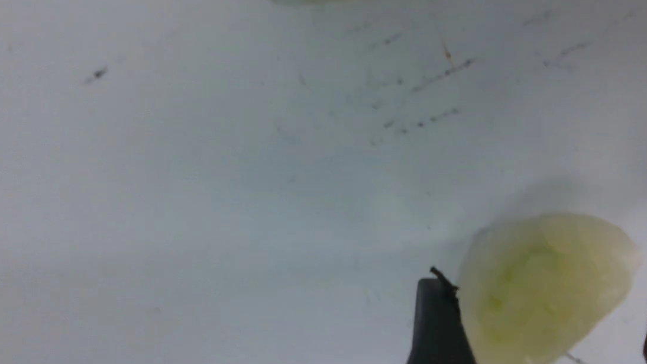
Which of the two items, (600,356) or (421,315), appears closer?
(421,315)

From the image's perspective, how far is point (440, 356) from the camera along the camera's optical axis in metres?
0.087

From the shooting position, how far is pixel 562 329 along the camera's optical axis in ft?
0.493

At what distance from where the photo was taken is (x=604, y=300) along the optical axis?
14.8 cm

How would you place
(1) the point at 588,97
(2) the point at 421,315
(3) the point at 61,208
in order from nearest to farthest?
(2) the point at 421,315, (1) the point at 588,97, (3) the point at 61,208

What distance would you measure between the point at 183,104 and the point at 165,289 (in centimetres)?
5.6

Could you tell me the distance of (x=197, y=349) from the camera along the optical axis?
0.544 ft

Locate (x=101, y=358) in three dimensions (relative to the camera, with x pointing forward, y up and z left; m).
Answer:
(0.170, -0.055, 0.069)

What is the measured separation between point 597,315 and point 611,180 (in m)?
0.039

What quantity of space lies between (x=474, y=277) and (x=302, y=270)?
5.0 cm

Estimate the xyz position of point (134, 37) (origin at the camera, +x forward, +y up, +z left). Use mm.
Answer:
(151, 40, 52)

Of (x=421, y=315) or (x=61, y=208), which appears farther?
(x=61, y=208)

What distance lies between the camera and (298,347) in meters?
0.162

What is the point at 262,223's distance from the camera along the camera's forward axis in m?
0.157

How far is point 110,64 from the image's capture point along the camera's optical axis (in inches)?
6.02

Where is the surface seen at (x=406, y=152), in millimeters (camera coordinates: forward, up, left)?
(148, 8, -23)

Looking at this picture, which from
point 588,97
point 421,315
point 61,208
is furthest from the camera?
point 61,208

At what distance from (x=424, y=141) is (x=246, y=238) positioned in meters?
0.059

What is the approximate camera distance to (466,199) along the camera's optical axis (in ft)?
0.488

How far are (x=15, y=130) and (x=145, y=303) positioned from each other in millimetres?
63

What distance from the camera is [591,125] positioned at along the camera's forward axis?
5.58 inches

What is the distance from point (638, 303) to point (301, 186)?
0.101m
